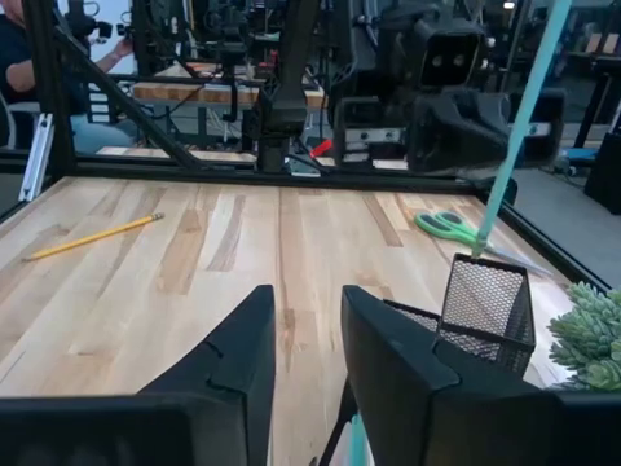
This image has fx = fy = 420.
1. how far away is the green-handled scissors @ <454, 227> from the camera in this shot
About 623 mm.
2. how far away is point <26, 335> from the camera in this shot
About 351 mm.
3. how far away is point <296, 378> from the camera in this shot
About 344 mm.
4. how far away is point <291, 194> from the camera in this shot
About 702 mm.
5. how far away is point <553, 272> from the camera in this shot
About 541 mm.
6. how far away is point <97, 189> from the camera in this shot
About 653 mm.
